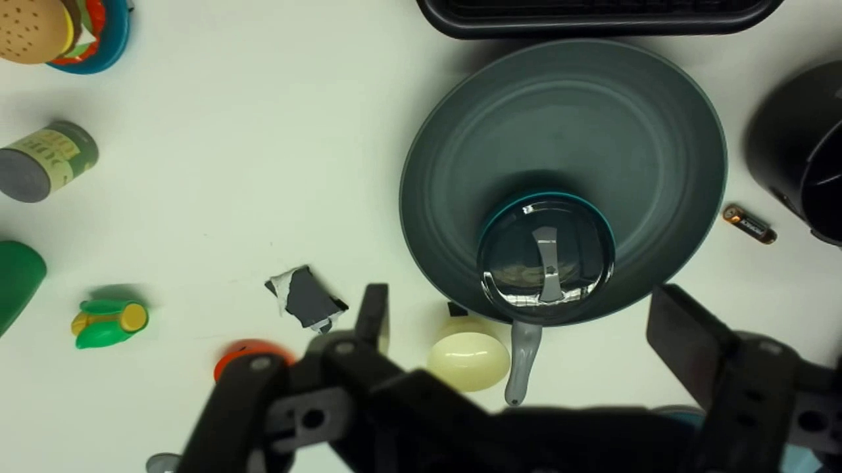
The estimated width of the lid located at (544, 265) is 11.5 cm.
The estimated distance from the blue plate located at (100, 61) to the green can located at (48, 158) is 8.4 cm.
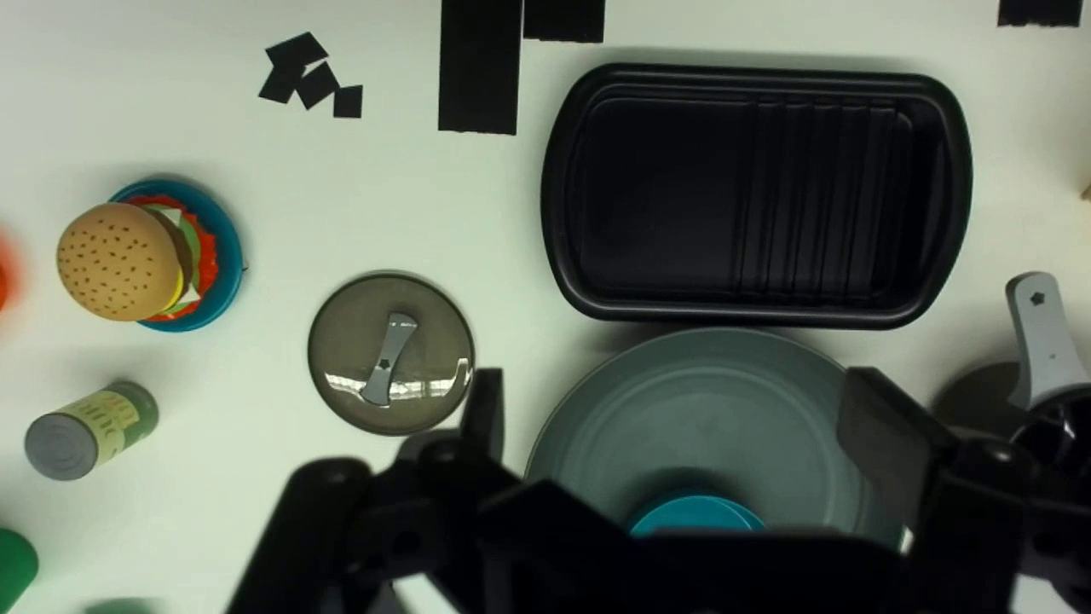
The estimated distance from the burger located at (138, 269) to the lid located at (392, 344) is 14.9 cm.
